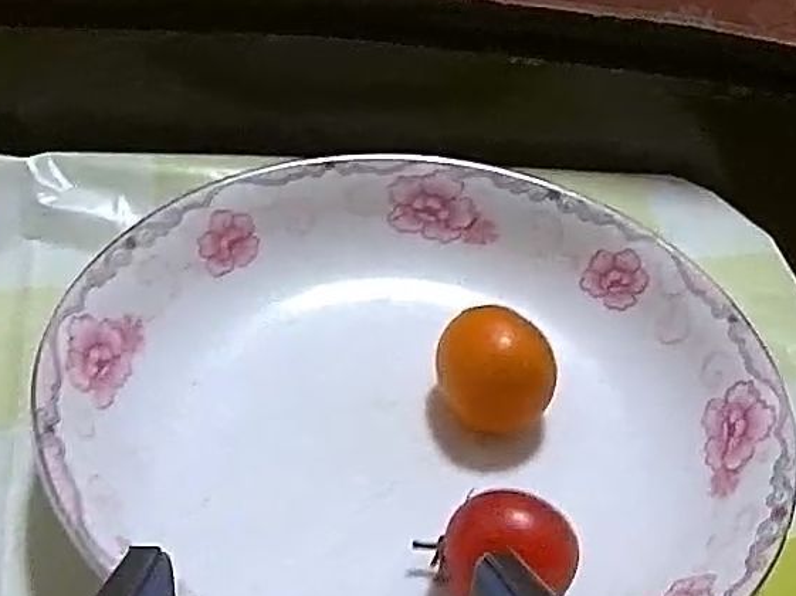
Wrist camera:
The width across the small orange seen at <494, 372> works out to 0.030 m.
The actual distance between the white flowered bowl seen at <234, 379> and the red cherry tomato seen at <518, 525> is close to 0.092 m.
